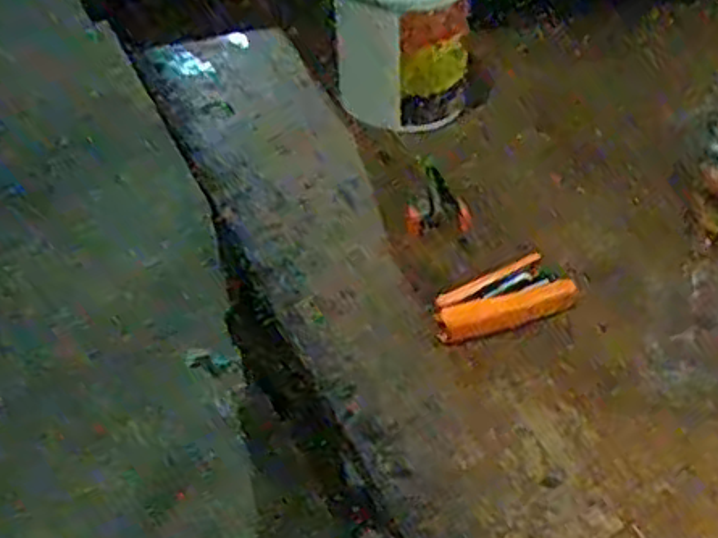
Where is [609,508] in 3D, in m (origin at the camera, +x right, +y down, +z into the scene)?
(0.146, 0.140, 0.508)

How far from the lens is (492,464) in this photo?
53.9 centimetres

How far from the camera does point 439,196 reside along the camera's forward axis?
2.327ft

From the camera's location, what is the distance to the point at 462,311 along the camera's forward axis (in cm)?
61.7

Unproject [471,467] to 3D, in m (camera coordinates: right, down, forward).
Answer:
(0.068, 0.120, 0.539)

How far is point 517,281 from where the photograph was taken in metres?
0.632

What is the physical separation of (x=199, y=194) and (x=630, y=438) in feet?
1.146

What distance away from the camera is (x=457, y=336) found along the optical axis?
0.611 m

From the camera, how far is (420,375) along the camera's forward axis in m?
0.593

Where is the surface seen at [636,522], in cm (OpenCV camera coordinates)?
(16.0, 14.7, 49.8)

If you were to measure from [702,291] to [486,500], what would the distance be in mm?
229

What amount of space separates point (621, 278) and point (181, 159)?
321 mm

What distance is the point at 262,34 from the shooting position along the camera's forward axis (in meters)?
0.827

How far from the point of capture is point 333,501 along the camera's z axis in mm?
510

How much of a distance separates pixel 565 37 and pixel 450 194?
0.334 meters

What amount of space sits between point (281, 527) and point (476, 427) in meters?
0.142

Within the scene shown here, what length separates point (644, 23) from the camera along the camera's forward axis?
0.970 m
